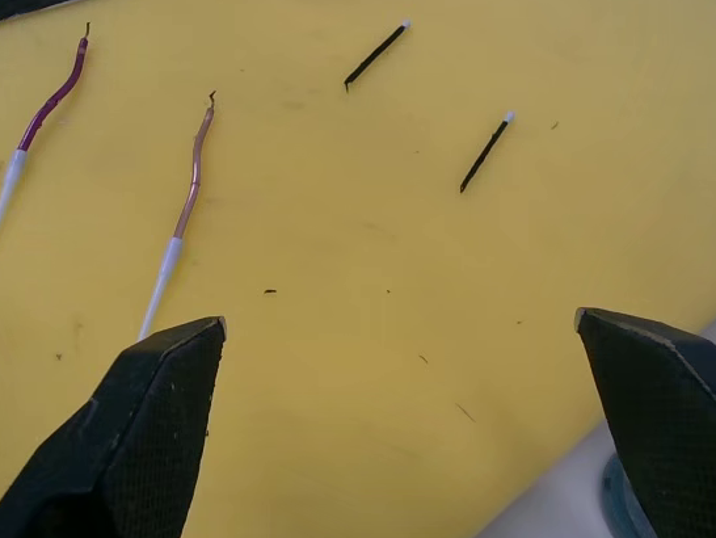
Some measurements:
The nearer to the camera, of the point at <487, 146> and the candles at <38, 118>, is the candles at <38, 118>.
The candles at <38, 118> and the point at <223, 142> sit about 71 mm from each other.
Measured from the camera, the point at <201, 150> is 216 mm away.
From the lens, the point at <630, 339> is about 84 mm away.
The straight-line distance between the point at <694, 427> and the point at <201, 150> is 198 mm.
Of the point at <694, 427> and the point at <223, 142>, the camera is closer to the point at <694, 427>.
